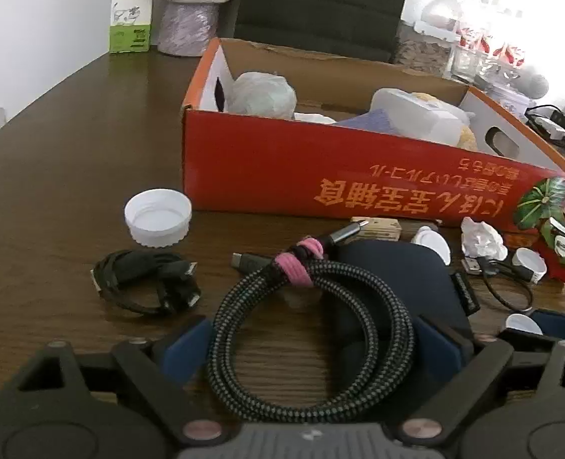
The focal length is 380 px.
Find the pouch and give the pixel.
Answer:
(397,284)

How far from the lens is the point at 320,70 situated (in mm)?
402

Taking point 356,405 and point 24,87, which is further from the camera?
point 24,87

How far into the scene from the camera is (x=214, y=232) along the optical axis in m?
0.23

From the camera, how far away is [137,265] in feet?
0.60

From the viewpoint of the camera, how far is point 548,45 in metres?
0.60

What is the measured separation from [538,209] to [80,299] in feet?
1.13

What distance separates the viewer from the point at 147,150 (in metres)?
0.30

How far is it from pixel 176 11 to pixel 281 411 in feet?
1.93

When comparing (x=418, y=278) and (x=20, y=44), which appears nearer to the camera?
(x=418, y=278)

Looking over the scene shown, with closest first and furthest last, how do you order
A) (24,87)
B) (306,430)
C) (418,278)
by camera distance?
(306,430) → (418,278) → (24,87)

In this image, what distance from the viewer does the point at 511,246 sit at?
262 mm

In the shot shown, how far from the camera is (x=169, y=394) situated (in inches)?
2.81

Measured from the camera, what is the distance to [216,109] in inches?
10.80

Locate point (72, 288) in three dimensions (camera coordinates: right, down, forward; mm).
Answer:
(-116, 32, 182)

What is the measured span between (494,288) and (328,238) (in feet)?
0.42

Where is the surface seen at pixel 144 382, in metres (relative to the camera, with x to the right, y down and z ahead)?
(-0.031, 0.034, 0.075)

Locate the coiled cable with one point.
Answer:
[312, 334]

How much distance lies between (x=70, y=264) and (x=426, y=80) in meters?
0.43
